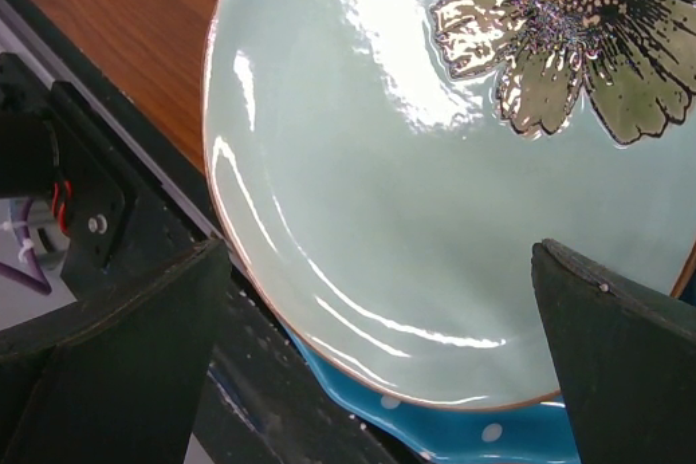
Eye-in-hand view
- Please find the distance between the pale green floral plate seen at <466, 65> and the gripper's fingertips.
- The fingertips are 2.9 in from the pale green floral plate seen at <466, 65>.
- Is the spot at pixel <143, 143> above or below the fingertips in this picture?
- The spot at pixel <143, 143> appears above the fingertips in the picture.
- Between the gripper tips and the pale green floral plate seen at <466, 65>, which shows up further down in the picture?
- The gripper tips are further down in the picture.
